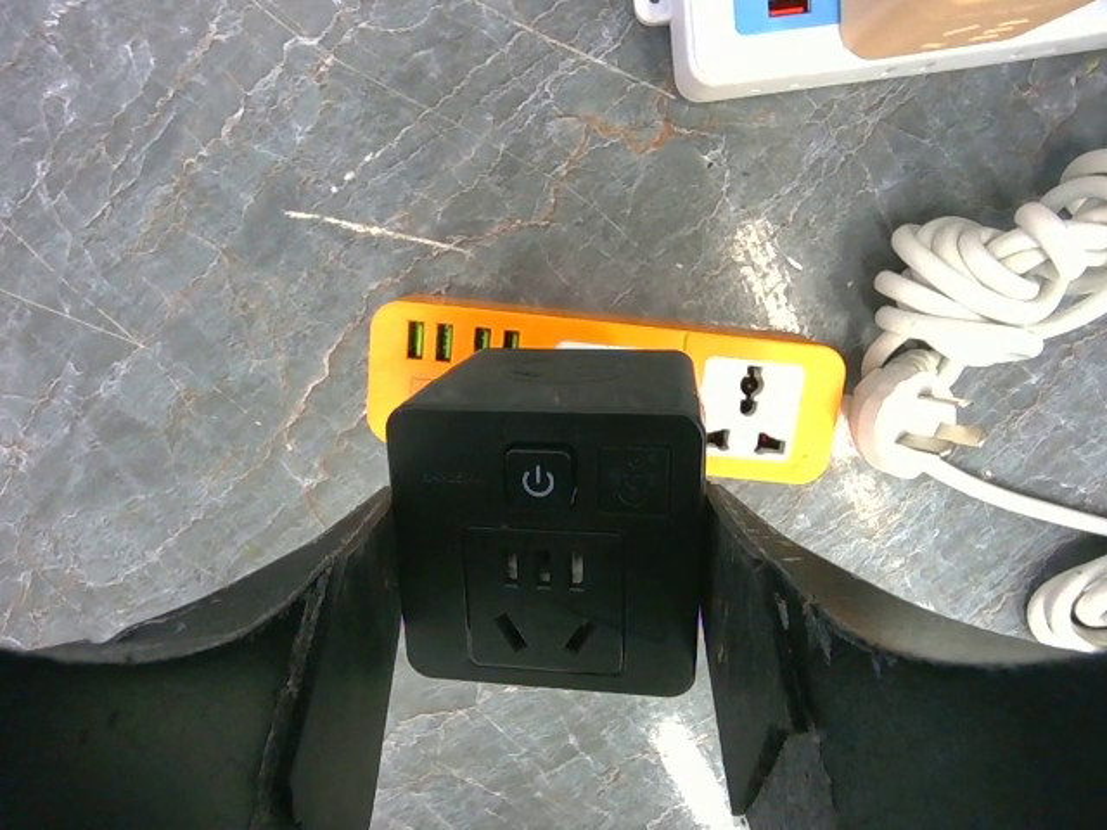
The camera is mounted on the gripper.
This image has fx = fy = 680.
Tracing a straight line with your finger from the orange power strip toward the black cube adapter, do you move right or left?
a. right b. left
b
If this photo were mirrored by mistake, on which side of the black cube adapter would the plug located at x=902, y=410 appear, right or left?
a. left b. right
a
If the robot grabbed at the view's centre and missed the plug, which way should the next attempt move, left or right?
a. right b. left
a
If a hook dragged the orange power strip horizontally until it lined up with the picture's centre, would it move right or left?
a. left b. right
a
